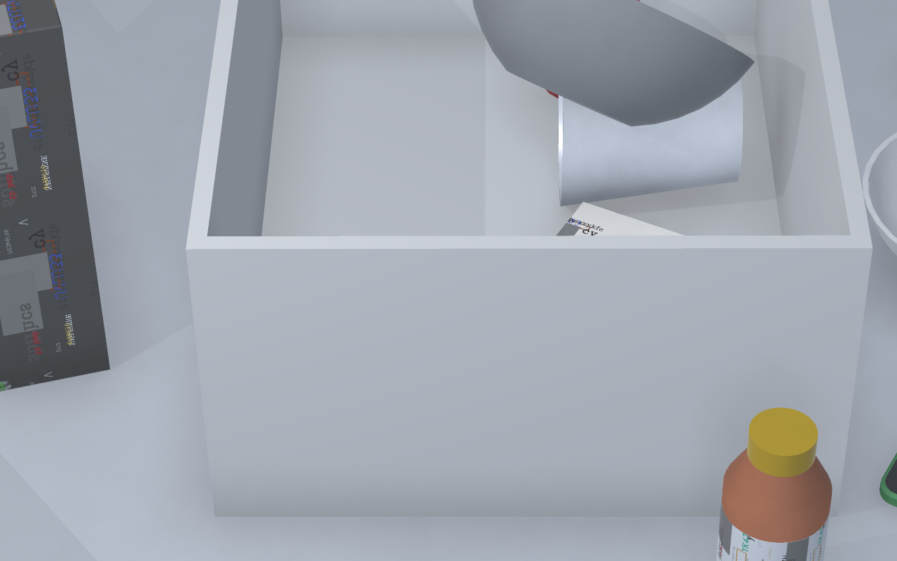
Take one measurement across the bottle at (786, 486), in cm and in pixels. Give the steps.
Actual span ≈ 4.7 cm
Edges: (723, 481), (831, 491)
Span in the image = sqrt((831 - 723)^2 + (491 - 481)^2) = 108 px
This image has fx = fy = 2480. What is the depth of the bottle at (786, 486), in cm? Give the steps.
Depth = focal length * actual span / span in the image = 2480 * 4.7 / 108 = 107.9 cm
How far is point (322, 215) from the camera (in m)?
1.362
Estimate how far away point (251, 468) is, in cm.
117.5
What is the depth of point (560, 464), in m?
1.170
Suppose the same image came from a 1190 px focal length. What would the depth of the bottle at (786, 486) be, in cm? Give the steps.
Depth = focal length * actual span / span in the image = 1190 * 4.7 / 108 = 51.8 cm
